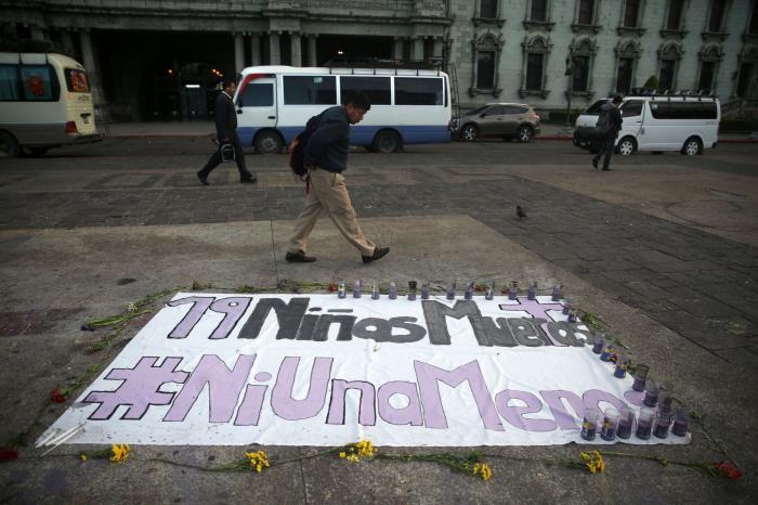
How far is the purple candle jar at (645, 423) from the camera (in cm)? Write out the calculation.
Endpoints: (647, 408), (642, 439)
Real span ~ 17.2 cm
Apparent span = sqrt((647 - 642)**2 + (439 - 408)**2) = 31 px
Focal length ~ 510 px
Depth = focal length * real span / apparent span = 510 * 17.2 / 31 = 283.0 cm
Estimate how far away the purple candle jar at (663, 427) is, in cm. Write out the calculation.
Endpoints: (665, 412), (659, 438)
Real span ~ 14.4 cm
Apparent span = sqrt((665 - 659)**2 + (438 - 412)**2) = 27 px
Depth = focal length * real span / apparent span = 510 * 14.4 / 27 = 272.0 cm
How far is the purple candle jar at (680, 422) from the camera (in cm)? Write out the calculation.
Endpoints: (684, 409), (678, 436)
Real span ~ 15.1 cm
Apparent span = sqrt((684 - 678)**2 + (436 - 409)**2) = 28 px
Depth = focal length * real span / apparent span = 510 * 15.1 / 28 = 275.0 cm
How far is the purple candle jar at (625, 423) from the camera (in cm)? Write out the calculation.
Endpoints: (627, 407), (623, 439)
Real span ~ 17.5 cm
Apparent span = sqrt((627 - 623)**2 + (439 - 407)**2) = 32 px
Depth = focal length * real span / apparent span = 510 * 17.5 / 32 = 278.9 cm
